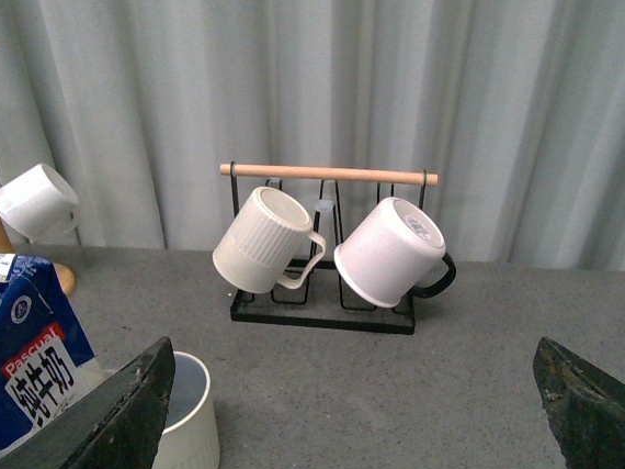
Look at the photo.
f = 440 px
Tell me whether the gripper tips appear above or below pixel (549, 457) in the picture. Above.
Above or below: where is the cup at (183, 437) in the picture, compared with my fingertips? Below.
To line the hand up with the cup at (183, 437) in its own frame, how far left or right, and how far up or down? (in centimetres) 9.7 cm left, 19.7 cm down.
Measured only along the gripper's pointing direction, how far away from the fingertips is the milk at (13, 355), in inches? About 3.4 in.
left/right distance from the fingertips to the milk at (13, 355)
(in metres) 0.157 m left.
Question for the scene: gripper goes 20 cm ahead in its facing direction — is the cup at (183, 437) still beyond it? No.
